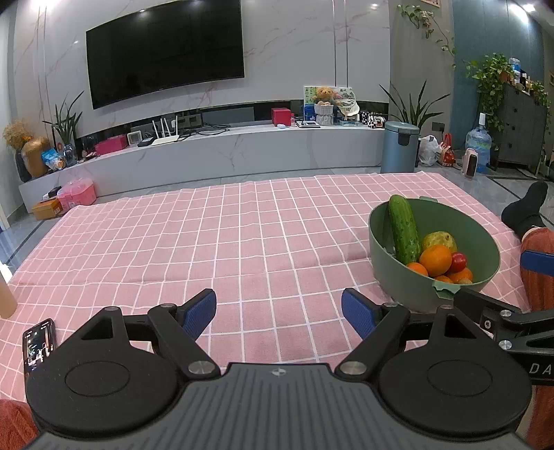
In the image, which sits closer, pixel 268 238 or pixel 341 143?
pixel 268 238

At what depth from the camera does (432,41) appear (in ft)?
4.92

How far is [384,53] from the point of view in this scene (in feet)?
5.21

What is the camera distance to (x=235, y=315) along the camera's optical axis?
0.30 metres

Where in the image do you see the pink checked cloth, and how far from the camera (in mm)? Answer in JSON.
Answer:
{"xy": [207, 242], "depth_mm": 438}

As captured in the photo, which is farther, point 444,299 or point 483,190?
point 483,190

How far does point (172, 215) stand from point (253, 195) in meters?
0.19

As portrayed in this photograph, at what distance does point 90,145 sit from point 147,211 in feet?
6.16

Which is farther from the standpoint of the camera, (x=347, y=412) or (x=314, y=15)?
(x=314, y=15)

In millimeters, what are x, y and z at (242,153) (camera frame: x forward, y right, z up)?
(1713, -242, 538)

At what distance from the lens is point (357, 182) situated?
0.62m

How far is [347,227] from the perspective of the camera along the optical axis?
1.485 ft

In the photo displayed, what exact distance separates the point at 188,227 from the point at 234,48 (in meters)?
1.56

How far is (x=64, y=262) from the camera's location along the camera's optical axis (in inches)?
15.32

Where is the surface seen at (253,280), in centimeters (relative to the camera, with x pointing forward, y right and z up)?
(35.2, -3.4, -6.7)

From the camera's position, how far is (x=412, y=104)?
1.84m

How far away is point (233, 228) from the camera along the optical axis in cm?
47.1

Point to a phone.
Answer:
(38, 342)

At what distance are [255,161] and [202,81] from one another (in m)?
0.71
